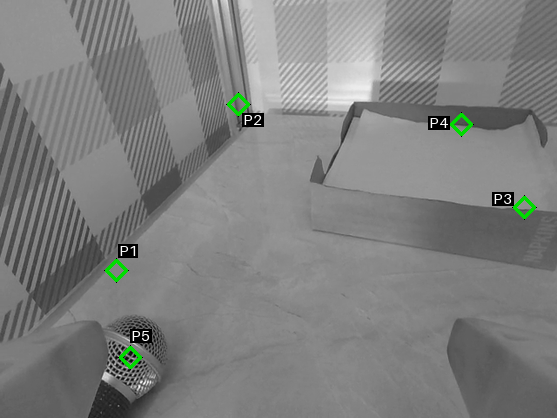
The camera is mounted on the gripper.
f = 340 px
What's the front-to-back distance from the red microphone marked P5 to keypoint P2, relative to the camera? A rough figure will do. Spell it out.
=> Eighteen inches
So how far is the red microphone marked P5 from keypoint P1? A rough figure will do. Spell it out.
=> Six inches
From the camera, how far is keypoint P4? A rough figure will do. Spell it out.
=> Seventeen inches
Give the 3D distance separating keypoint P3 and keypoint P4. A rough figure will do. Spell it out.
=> Seven inches
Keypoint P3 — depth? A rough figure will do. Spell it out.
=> Twelve inches
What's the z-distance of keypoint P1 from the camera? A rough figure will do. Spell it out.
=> Thirteen inches
